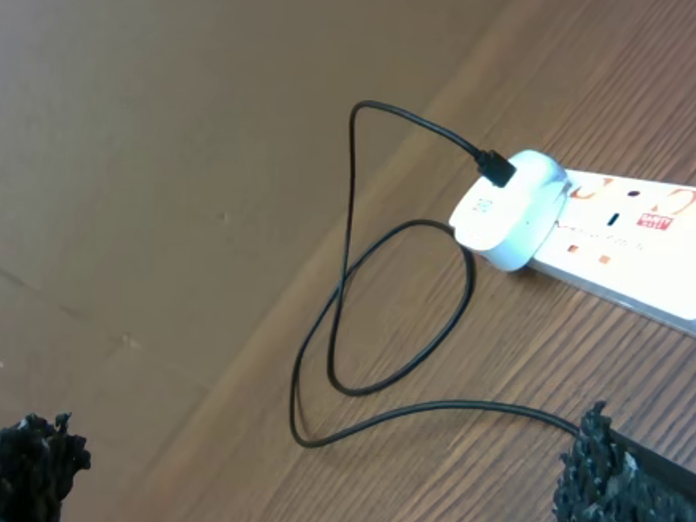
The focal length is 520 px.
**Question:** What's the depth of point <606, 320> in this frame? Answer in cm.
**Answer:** 27.5 centimetres

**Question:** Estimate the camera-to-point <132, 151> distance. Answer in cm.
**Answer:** 56.2 centimetres

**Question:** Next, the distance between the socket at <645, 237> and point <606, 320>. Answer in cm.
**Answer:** 4.8 centimetres

